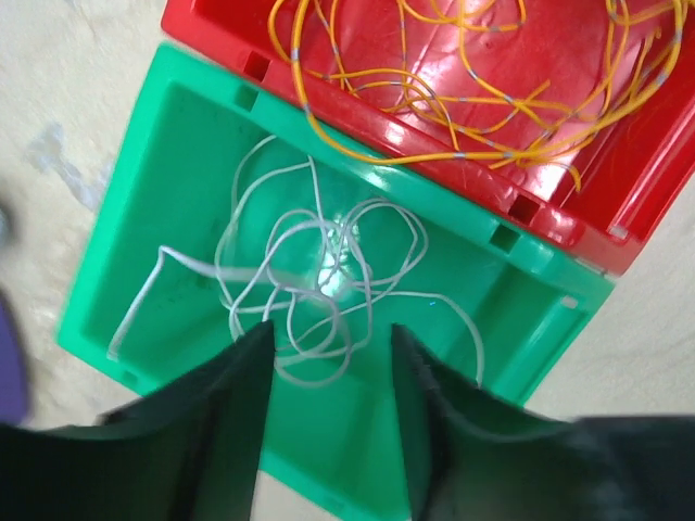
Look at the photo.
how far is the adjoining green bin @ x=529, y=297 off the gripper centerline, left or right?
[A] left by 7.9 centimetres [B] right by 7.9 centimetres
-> B
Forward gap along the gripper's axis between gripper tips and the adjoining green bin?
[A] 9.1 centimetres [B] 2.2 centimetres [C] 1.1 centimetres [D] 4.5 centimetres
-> B
